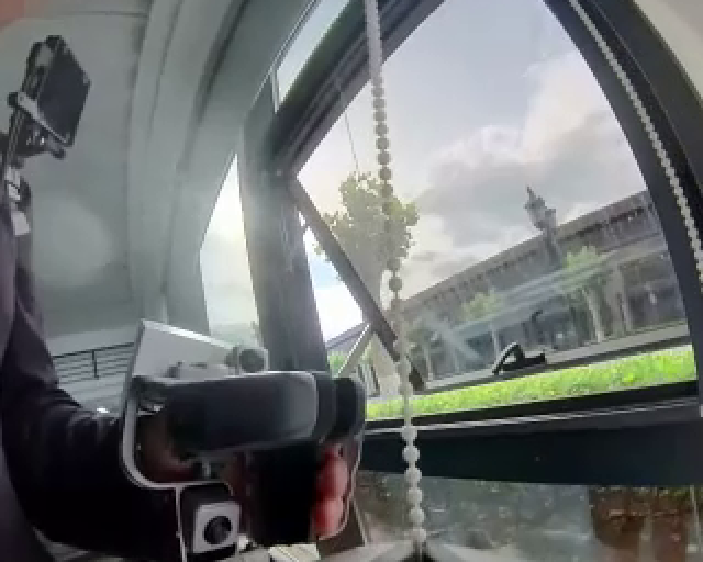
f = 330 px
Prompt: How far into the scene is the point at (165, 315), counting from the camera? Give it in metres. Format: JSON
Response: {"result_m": 3.191}

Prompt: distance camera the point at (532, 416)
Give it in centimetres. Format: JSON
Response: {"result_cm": 33.9}

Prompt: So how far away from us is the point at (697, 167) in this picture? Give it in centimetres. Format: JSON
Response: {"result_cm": 18.5}

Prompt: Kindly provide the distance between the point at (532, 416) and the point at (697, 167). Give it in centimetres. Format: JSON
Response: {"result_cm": 31.3}

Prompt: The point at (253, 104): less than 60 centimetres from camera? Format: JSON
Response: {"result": false}

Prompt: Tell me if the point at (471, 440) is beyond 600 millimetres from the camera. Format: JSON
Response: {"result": false}

